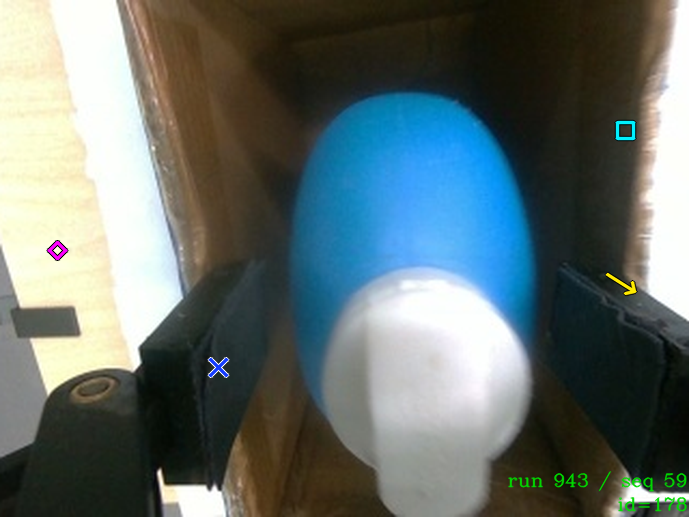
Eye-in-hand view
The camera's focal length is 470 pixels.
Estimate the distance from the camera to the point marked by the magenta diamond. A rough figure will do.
30 centimetres
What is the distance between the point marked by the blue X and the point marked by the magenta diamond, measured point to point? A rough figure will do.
28 centimetres
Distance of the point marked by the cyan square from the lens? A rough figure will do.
9 centimetres
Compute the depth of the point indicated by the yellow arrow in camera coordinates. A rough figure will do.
8 centimetres
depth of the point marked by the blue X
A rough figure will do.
7 centimetres
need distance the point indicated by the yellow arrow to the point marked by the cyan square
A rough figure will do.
4 centimetres
